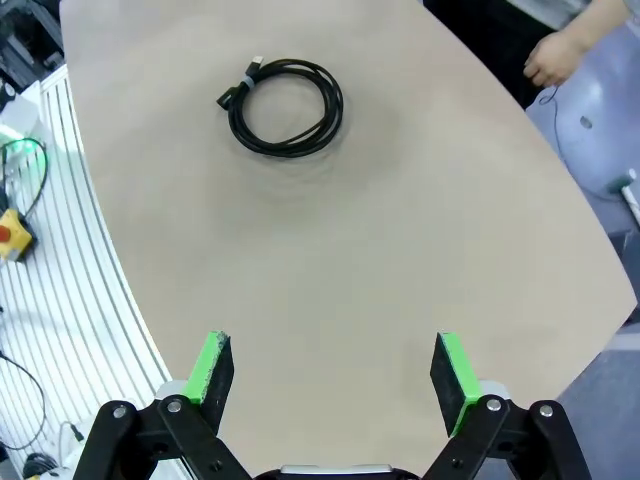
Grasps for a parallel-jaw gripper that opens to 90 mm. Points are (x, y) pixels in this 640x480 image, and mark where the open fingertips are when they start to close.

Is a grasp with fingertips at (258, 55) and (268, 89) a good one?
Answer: Yes

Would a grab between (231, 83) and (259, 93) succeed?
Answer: Yes

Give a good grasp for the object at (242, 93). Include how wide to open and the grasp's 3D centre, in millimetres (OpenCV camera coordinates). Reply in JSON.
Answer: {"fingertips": [[223, 120], [251, 114]], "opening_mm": 39, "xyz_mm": [-112, -173, 452]}

